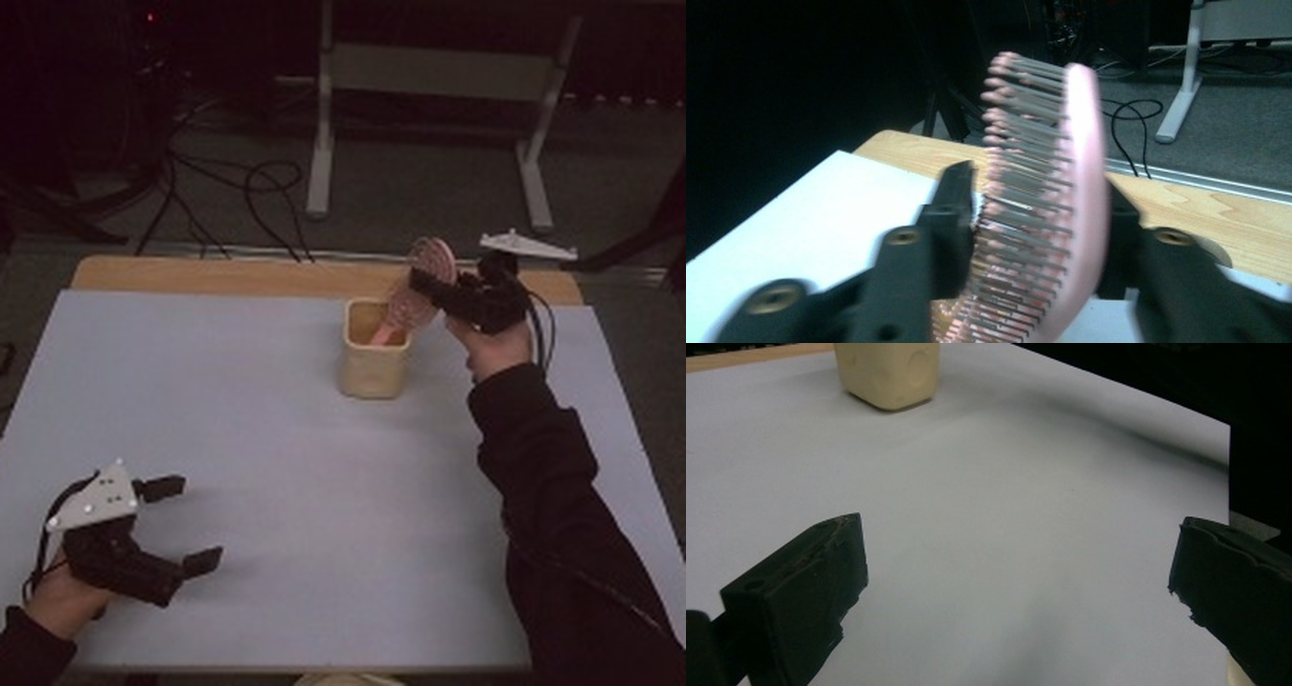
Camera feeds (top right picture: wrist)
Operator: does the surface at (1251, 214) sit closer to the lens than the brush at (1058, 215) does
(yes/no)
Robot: No
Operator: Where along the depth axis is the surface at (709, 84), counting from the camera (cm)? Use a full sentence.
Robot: Along the camera's viewing axis, the surface at (709, 84) is 86.5 cm out.
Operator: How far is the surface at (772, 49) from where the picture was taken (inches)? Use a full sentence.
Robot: Measured from the camera, the surface at (772, 49) is 38.2 in away.
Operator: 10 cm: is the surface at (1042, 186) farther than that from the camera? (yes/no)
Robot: No
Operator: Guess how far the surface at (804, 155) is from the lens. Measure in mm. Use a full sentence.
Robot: In camera coordinates, the surface at (804, 155) has a depth of 1109 mm.
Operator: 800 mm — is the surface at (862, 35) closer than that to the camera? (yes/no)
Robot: No
